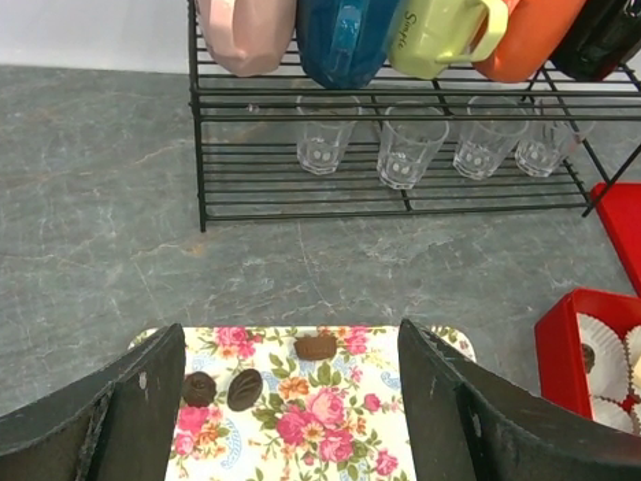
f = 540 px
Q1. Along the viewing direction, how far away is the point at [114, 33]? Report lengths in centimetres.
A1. The depth is 62.9 centimetres.

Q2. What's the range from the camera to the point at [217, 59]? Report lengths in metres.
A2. The camera is 0.433 metres from the point at [217, 59].

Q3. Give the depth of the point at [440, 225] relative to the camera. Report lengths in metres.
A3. I'd say 0.574 metres.

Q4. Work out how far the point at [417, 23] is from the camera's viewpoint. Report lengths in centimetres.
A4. Approximately 42.8 centimetres.

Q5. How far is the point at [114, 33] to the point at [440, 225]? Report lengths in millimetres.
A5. My estimate is 436 millimetres.

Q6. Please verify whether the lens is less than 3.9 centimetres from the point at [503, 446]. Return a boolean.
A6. false

